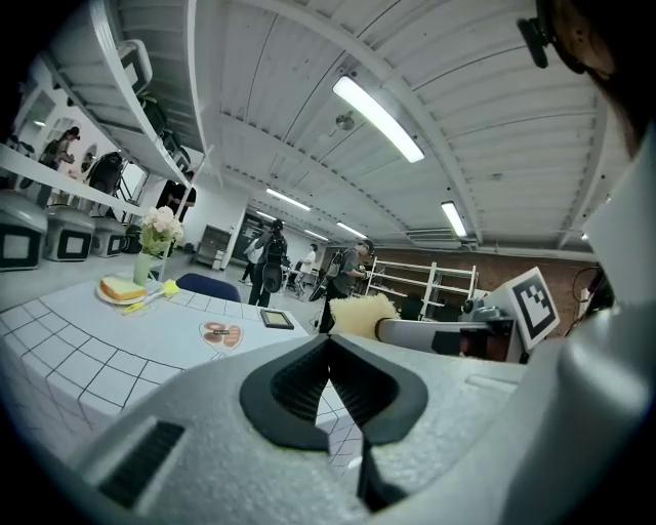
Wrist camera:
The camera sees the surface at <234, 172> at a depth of 3.53 m.
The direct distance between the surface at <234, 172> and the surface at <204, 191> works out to 1.16 m.
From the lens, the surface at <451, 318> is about 2.59 m away.
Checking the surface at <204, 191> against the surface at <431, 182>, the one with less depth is the surface at <431, 182>.
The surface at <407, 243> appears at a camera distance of 4.54 m.
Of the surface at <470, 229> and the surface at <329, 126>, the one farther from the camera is the surface at <470, 229>.
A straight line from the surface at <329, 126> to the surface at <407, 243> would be 3.94 m long.
